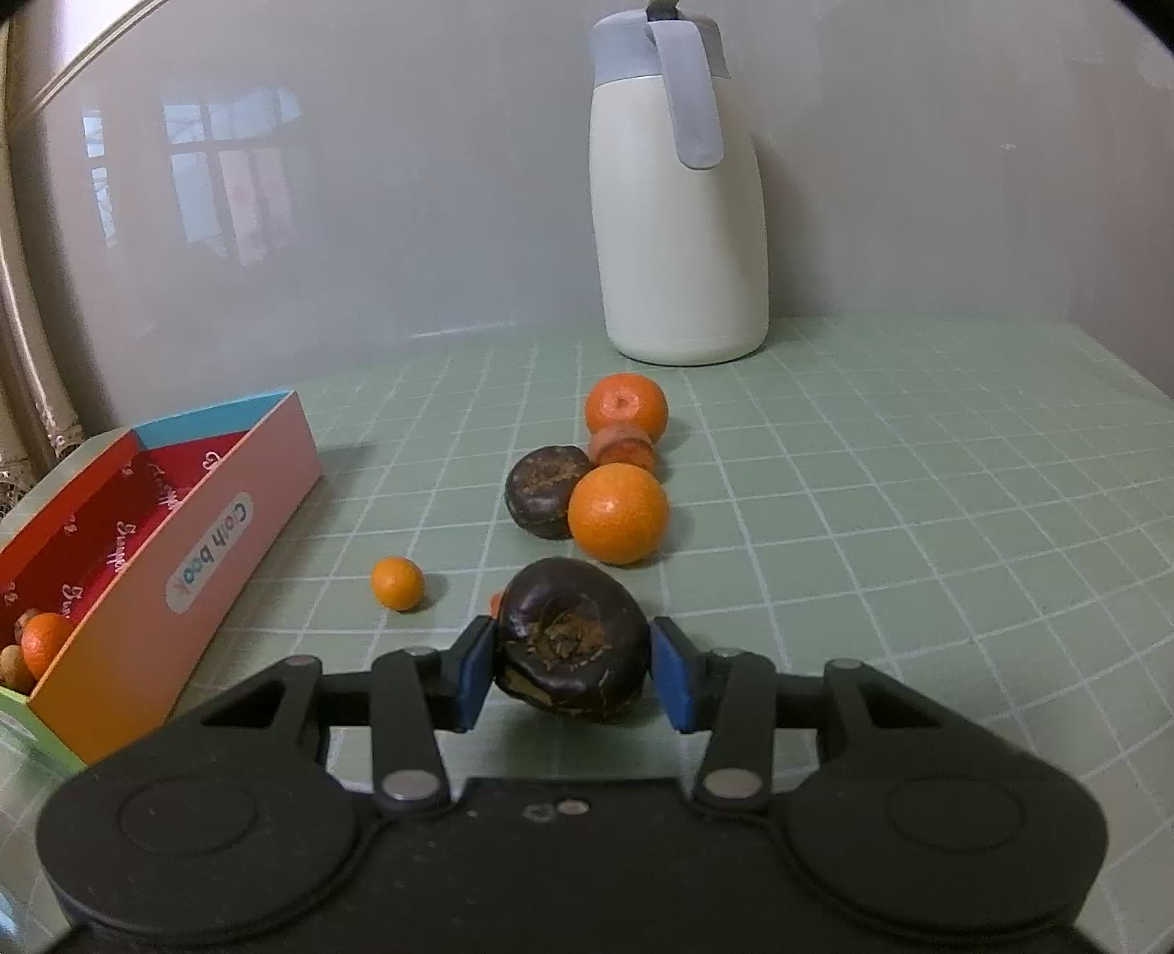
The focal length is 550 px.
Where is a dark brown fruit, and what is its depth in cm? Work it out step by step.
Position in the image: (572, 634)
Edges: (559, 713), (588, 563)
Size in the image = √((588 - 559)² + (713 - 563)²) = 153 px
Physical size ≈ 3.6 cm
Distance from the camera = focal length × physical size / size in the image = 550 × 3.6 / 153 = 12.9 cm
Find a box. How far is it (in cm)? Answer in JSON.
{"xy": [148, 544], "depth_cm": 16.1}
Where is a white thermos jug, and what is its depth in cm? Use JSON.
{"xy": [662, 310], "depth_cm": 34.6}
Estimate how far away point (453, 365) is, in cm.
43.8
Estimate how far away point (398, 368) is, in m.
0.460
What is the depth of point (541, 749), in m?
0.145
